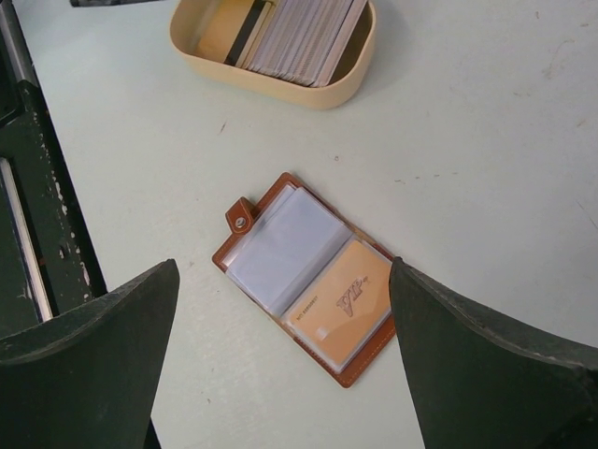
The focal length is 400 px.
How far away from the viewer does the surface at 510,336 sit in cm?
about 8.2 centimeters
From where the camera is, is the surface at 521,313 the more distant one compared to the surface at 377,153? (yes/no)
no
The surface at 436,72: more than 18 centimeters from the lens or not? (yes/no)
yes
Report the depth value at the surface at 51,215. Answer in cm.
about 40.4 centimeters
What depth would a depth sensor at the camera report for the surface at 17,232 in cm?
about 40.5 centimeters
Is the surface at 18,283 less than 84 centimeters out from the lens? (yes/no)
yes
